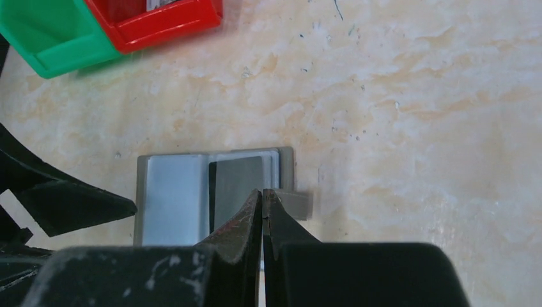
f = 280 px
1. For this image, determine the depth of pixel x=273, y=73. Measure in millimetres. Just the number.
258
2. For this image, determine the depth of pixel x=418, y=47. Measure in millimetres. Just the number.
218
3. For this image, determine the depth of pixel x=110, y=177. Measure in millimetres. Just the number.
306
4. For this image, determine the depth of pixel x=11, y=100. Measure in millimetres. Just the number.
391
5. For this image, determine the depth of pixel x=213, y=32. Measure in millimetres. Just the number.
289
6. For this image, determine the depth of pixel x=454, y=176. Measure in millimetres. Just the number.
197
